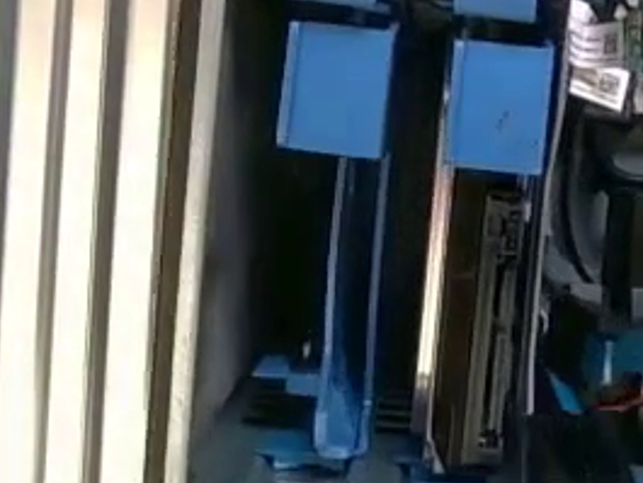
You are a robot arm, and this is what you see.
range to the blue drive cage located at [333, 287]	22.9 cm
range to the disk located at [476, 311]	20.6 cm
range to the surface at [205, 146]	18.8 cm
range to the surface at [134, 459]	39.1 cm
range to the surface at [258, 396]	25.4 cm
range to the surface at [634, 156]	32.7 cm
